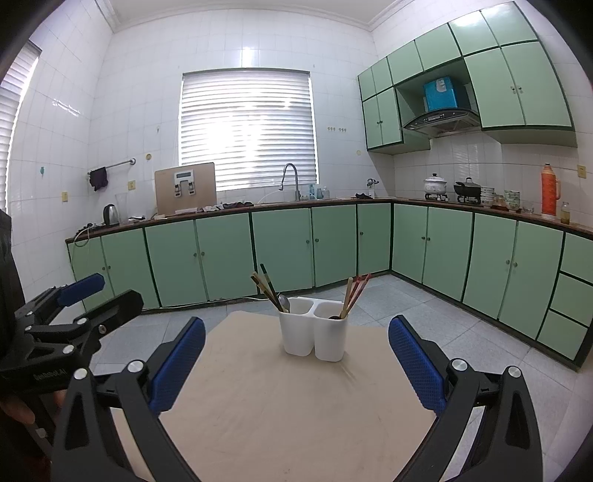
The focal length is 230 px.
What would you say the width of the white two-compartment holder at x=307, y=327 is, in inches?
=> It measures about 5.5 inches.
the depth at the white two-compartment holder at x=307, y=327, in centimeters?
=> Approximately 46.1 centimeters.
